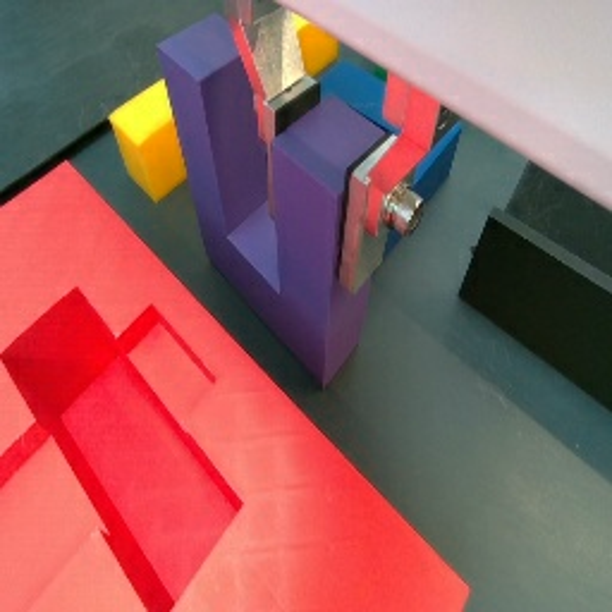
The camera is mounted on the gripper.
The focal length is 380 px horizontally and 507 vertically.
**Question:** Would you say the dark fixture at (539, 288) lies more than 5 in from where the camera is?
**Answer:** Yes.

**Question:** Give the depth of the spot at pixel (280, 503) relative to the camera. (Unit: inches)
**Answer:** Roughly 4.7 in.

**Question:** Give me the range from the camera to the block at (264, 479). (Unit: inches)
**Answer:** Roughly 4.8 in.

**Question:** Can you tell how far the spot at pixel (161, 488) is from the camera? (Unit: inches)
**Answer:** Roughly 6.5 in.

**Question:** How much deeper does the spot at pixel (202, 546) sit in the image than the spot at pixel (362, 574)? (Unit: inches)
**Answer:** Roughly 1.8 in.

